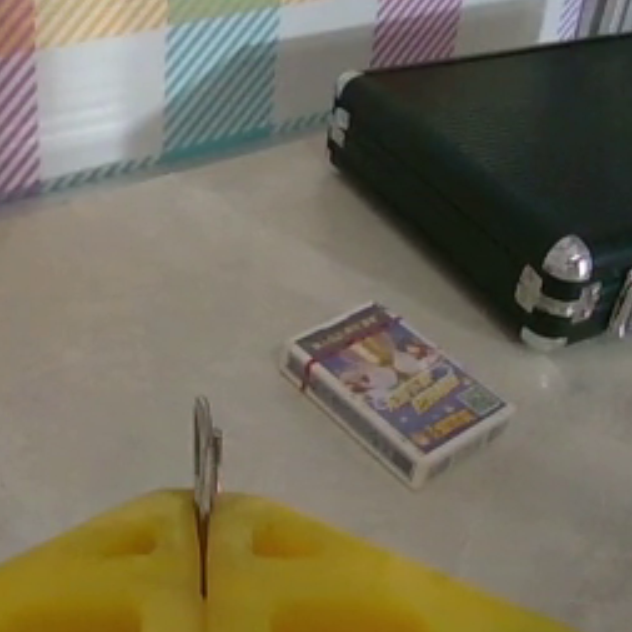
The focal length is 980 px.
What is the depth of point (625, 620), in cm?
35.7
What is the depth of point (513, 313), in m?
0.479
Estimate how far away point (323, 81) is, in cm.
70.4
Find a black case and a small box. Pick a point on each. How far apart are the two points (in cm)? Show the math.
Black case: at (590, 178), depth ~ 49.8 cm
Small box: at (390, 388), depth ~ 43.0 cm
Gap in the image plane ~ 14.8 cm
Depth gap = 49.8 - 43.0 = 6.8 cm
Straight-line distance = sqrt(gap in the image plane**2 + depth gap**2) = sqrt(14.8**2 + 6.8**2) = 16.3 cm
